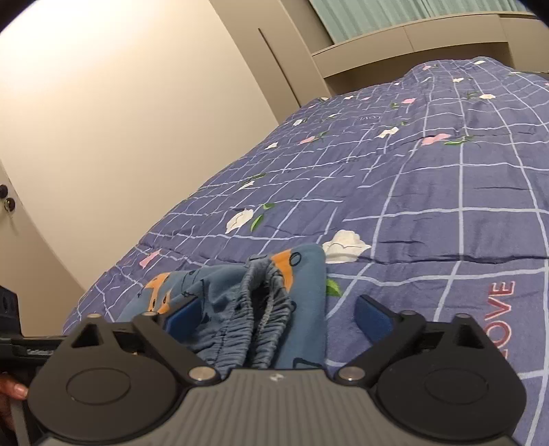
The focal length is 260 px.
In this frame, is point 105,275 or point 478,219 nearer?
point 478,219

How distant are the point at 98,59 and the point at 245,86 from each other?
1.148 meters

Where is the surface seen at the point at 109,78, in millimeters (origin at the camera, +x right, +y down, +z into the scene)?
(-983, -924, 1012)

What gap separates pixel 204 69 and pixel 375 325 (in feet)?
6.321

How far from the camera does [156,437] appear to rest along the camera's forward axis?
0.032 m

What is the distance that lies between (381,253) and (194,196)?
1.793ft

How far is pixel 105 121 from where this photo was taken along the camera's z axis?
1056 mm

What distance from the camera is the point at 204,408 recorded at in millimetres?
43

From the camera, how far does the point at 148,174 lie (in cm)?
128.4

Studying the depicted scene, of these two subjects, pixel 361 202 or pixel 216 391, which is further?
pixel 361 202

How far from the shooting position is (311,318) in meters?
0.135

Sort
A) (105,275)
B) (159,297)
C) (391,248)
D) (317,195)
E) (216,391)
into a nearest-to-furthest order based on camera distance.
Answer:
(216,391) → (391,248) → (159,297) → (317,195) → (105,275)

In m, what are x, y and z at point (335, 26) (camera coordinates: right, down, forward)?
(0.470, -1.755, 1.531)

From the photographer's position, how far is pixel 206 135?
153.7 centimetres

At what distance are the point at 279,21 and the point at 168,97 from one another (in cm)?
97.0

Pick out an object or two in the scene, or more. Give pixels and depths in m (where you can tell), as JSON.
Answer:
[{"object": "gathered elastic waistband", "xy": [260, 305]}, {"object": "beige wall", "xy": [120, 120], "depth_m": 1.117}]

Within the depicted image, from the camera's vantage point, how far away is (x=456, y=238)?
0.143 meters

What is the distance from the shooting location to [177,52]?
51.23 inches
